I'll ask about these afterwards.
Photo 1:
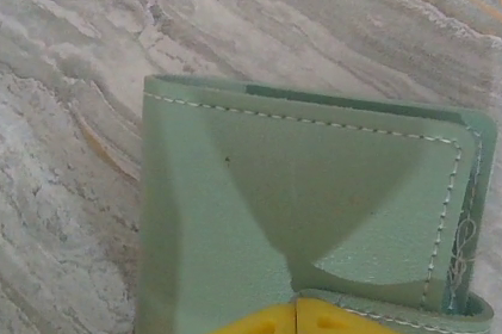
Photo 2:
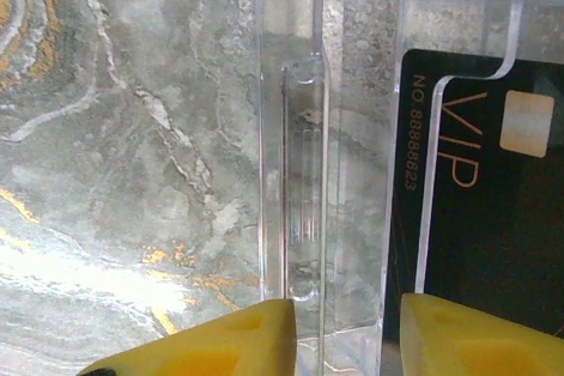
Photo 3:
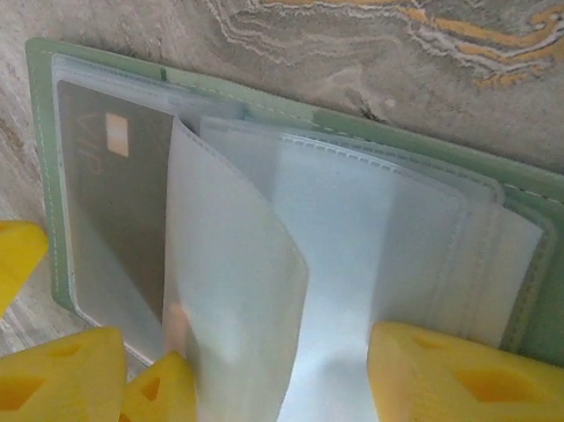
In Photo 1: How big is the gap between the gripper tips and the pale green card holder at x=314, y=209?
I estimate 2.4 centimeters.
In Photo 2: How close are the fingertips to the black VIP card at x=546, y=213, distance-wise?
The black VIP card at x=546, y=213 is 4.3 centimeters away.
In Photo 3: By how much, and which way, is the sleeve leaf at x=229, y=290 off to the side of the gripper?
Maybe 0.4 centimeters to the left.
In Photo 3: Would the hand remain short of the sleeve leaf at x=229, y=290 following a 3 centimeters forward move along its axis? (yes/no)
no
